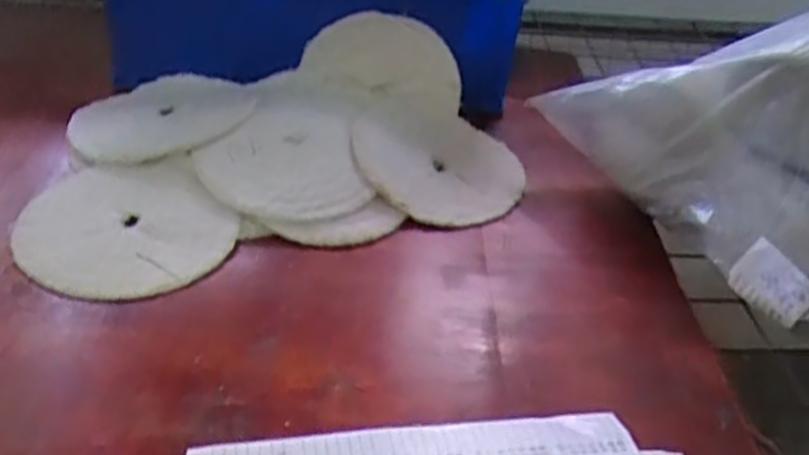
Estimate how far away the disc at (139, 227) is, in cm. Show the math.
Edges: (10, 247), (238, 215)
Actual size ~ 20.4 cm
Size in the image = sqrt((238 - 10)**2 + (247 - 215)**2) = 230 px
Focal length ~ 770 px
Depth = focal length * actual size / size in the image = 770 * 20.4 / 230 = 68.3 cm
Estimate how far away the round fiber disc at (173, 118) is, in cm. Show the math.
Edges: (75, 151), (250, 89)
Actual size ~ 19.3 cm
Size in the image = sqrt((250 - 75)**2 + (151 - 89)**2) = 186 px
Depth = focal length * actual size / size in the image = 770 * 19.3 / 186 = 79.9 cm
